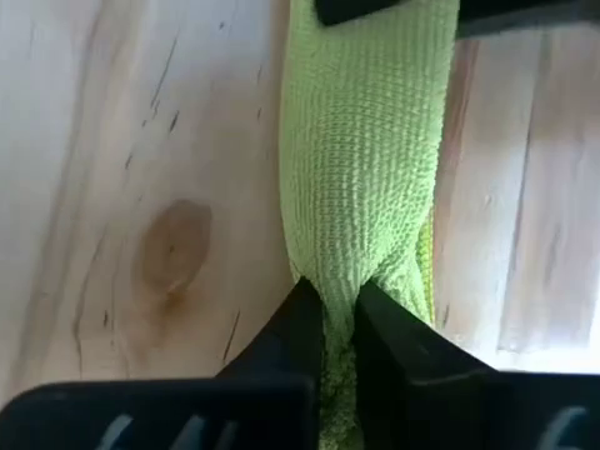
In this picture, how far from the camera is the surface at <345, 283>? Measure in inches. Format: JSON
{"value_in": 3.7}
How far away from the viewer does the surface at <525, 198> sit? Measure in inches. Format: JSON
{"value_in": 4.7}
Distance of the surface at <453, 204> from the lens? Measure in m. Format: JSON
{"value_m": 0.111}
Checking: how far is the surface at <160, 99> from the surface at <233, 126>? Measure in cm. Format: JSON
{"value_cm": 1.6}
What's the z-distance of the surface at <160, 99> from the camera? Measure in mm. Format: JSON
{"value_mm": 86}
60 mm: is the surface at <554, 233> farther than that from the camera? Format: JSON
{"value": true}
